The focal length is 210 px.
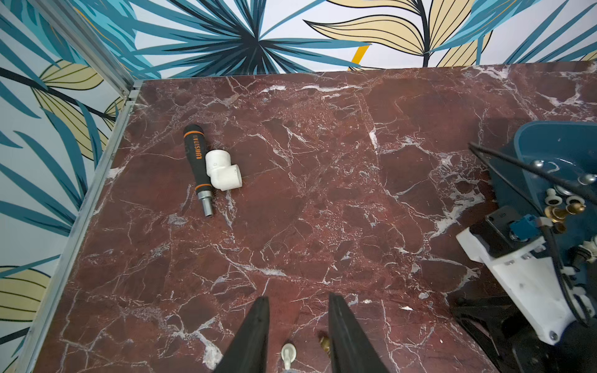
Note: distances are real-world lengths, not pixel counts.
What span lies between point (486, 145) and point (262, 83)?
420 millimetres

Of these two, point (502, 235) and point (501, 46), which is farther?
point (501, 46)

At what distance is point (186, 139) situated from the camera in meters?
0.34

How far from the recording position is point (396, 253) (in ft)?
0.96

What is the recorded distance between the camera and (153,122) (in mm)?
403

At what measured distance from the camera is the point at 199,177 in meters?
0.32

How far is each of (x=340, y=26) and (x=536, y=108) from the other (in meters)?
0.38

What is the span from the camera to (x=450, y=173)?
337 millimetres

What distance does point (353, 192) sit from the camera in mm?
331

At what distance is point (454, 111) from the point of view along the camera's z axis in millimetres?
384

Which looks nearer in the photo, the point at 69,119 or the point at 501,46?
the point at 69,119

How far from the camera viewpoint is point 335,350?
0.257 ft

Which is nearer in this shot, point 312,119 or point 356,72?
point 312,119

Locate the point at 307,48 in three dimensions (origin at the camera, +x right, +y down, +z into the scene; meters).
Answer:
(0.018, -0.256, 0.419)

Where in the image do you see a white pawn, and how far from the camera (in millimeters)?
[287,352], 240 millimeters

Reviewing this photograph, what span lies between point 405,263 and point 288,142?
0.25 meters

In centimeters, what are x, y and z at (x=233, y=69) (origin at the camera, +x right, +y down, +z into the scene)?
(-13.9, -23.6, 45.5)

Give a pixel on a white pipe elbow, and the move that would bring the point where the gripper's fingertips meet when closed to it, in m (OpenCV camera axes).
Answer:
[224,173], offset (-0.111, -0.067, 0.221)

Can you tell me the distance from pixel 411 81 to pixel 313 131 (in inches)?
8.92
